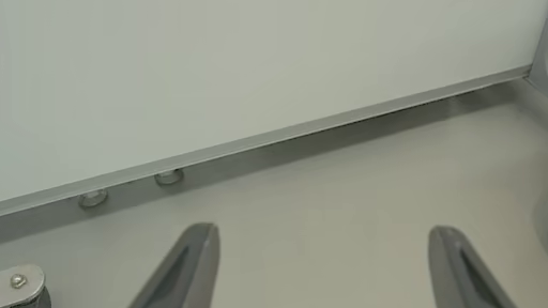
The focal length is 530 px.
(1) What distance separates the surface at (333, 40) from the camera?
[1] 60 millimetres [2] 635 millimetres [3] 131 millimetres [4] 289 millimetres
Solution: 2
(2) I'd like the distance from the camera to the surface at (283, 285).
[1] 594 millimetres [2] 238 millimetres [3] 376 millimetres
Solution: 1
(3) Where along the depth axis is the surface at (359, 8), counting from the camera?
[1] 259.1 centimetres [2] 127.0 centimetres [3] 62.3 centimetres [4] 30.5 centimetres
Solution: 3
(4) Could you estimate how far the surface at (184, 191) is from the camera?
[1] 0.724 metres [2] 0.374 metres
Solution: 1
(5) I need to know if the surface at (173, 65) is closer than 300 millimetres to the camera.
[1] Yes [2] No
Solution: 2
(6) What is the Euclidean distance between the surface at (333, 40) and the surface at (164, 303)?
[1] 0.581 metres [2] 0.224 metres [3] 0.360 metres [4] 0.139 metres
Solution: 1
